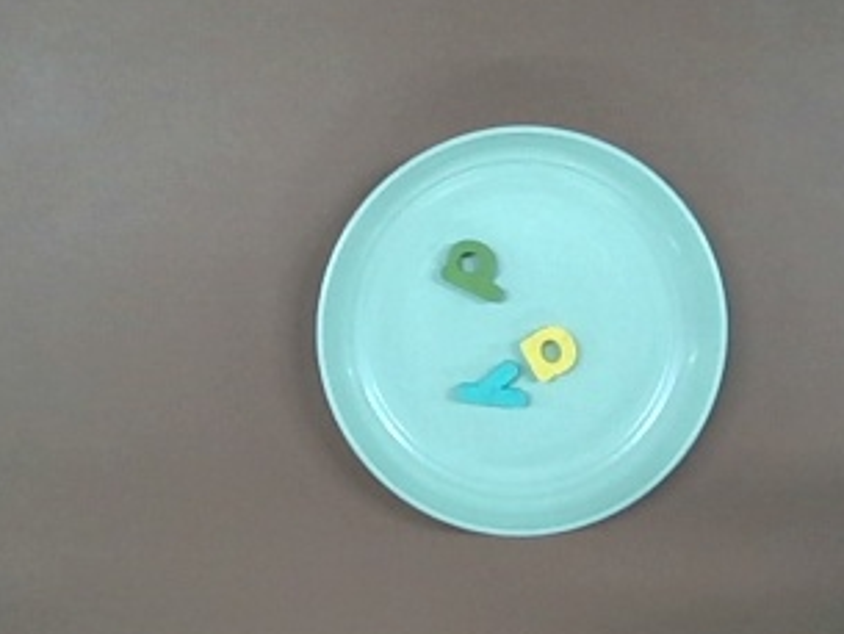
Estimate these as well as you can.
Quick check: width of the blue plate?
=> 19.9 cm
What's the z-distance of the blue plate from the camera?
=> 53.2 cm
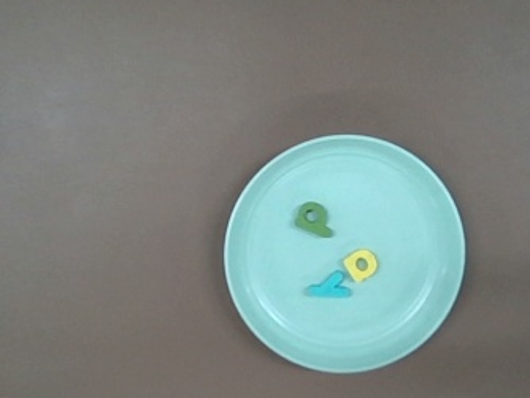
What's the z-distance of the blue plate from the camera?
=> 53.5 cm
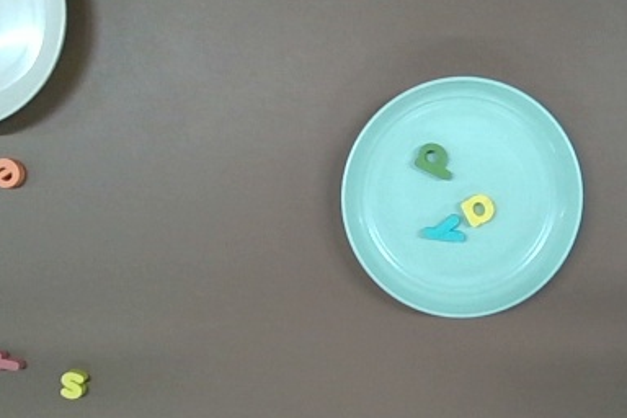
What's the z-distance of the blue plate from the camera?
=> 53.6 cm
